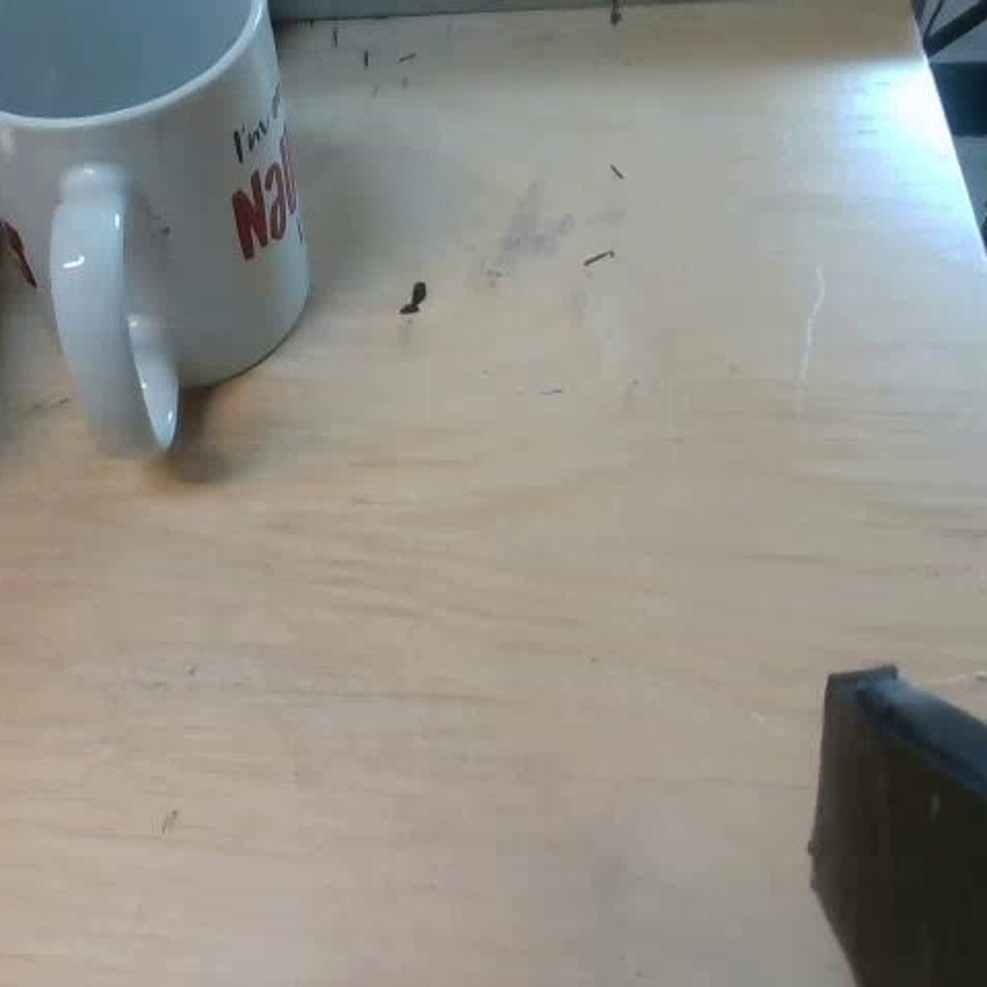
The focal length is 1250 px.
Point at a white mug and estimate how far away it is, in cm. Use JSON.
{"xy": [136, 173], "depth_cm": 28.8}
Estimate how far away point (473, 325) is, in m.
0.36
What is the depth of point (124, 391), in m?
0.29
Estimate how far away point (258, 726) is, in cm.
29.8
